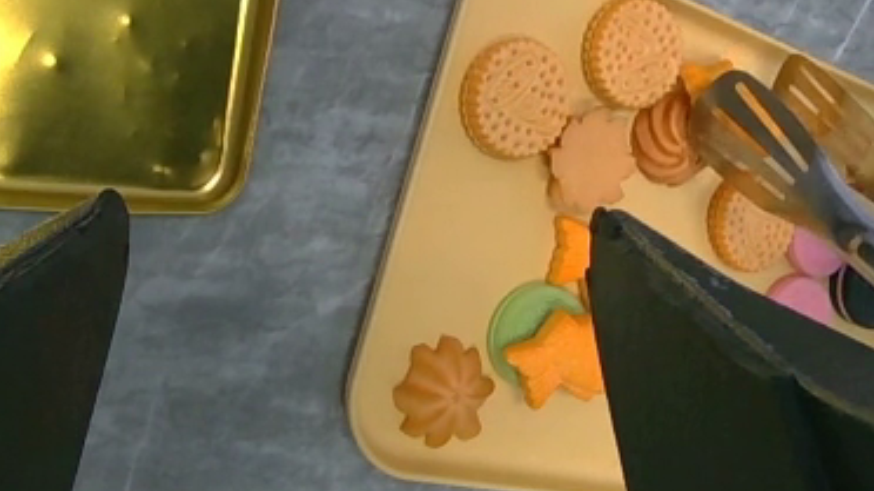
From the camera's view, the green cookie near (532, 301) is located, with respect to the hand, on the right.
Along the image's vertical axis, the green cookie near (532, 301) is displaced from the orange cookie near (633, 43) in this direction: down.
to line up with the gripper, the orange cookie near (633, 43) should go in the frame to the left.
